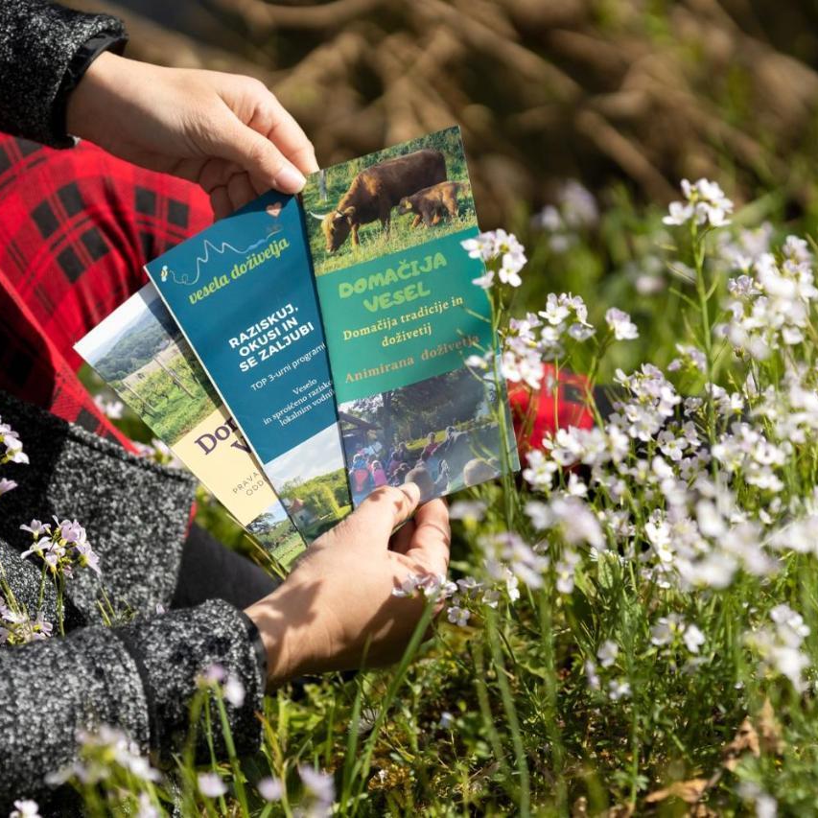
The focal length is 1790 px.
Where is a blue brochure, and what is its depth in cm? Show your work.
Location: (264, 348)
Edge pixels: (222, 220), (325, 529)
Size in pixels = sqrt((325 - 222)^2 + (529 - 220)^2) = 326 px
True size: about 19.8 cm
Distance from the camera = focal length * true size / size in pixels = 1790 * 19.8 / 326 = 108.7 cm
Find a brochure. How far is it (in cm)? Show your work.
Location: (405, 319)
Edge pixels: (383, 150), (431, 497)
Size in pixels = sqrt((431 - 383)^2 + (497 - 150)^2) = 350 px
True size: about 21.0 cm
Distance from the camera = focal length * true size / size in pixels = 1790 * 21.0 / 350 = 107.4 cm
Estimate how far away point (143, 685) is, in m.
0.910
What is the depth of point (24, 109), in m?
1.155
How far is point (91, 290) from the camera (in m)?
1.253
